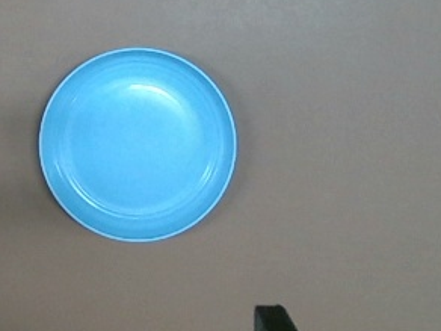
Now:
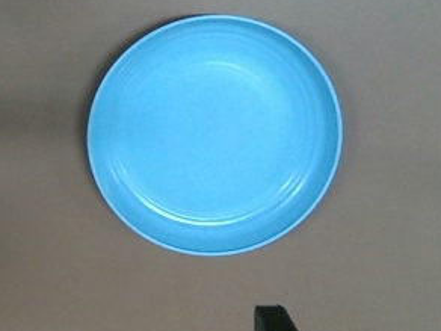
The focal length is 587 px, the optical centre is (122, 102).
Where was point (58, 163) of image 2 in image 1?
[20, 178]
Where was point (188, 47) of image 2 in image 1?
[110, 76]
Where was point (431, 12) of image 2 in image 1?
[291, 33]
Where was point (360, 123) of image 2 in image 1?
[252, 123]
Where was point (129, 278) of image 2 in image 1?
[86, 272]
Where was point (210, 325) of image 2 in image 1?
[158, 308]
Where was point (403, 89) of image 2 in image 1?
[282, 94]
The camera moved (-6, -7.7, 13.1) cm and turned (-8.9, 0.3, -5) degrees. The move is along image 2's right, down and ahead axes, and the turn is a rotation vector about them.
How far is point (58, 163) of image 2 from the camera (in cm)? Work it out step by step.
Same point in image 1: (20, 178)
Lens distortion: small
Without the rotation = (20, 178) rotated by (8.9, -0.3, 5) degrees = (15, 77)
Parallax in y = 77 - 163 = -86 px
Pixels from centre = 77 - 102 = -25 px
Depth = (focal length × move down - pixels from centre × move ahead) / parallax = (587 × (-7.7) - (-25) × 13.1) / (-86) = (-4519.9 - (-327.5)) / (-86) = -4192.4 / (-86) = 48.7 cm
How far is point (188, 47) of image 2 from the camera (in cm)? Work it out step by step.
Same point in image 1: (110, 76)
Lens distortion: small
Without the rotation = (110, 76) rotated by (8.9, -0.3, 5) degrees = (113, -18)
Parallax in x = 113 - 188 = -75 px
Pixels from centre = 113 - 122 = -9 px
Depth = (focal length × move right - pixels from centre × move ahead) / parallax = (587 × (-6) - (-9) × 13.1) / (-75) = (-3522 - (-117.9)) / (-75) = -3404.1 / (-75) = 45.4 cm
